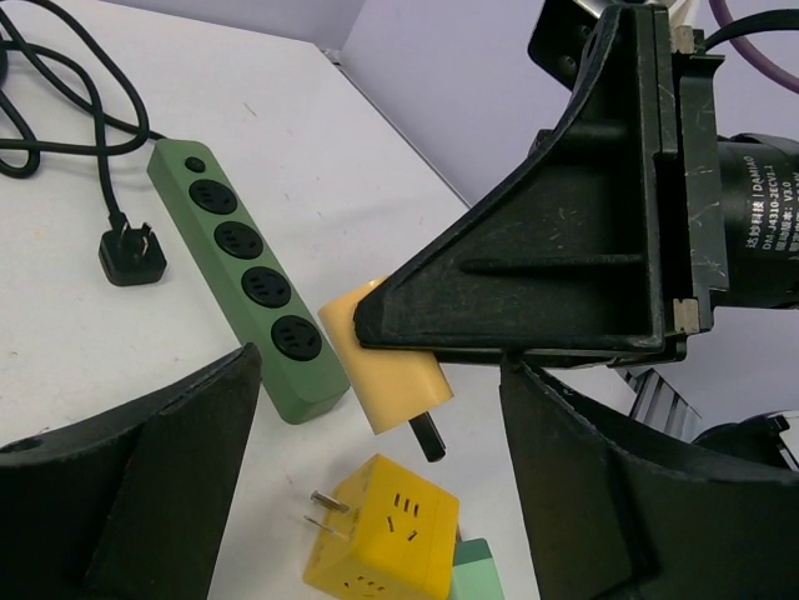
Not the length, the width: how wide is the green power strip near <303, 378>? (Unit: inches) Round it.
2 inches
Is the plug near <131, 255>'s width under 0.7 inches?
no
